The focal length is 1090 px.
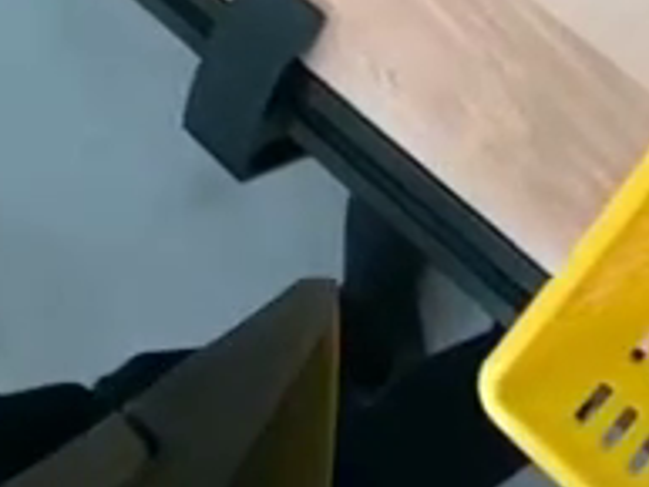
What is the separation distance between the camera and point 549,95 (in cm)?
25.4

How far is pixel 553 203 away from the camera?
0.861 feet

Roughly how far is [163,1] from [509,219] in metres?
0.123

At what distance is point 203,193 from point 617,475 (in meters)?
1.376

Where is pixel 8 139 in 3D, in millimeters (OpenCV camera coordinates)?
(-505, -172, 1794)

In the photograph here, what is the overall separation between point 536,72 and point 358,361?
0.986 metres

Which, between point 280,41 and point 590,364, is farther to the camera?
point 280,41

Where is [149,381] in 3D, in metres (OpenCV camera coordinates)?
(-0.167, 0.131, 1.097)

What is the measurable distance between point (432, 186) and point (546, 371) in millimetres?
75

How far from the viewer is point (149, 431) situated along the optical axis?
75 millimetres

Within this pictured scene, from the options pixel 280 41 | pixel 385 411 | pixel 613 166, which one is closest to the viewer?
pixel 613 166

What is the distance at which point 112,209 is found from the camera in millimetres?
1698

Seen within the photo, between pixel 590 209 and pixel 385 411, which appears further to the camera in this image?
pixel 385 411

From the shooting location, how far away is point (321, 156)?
0.302 meters

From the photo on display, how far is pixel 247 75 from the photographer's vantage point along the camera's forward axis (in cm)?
29.8

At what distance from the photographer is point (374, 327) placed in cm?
125.0

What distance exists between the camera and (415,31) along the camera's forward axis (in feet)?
0.888
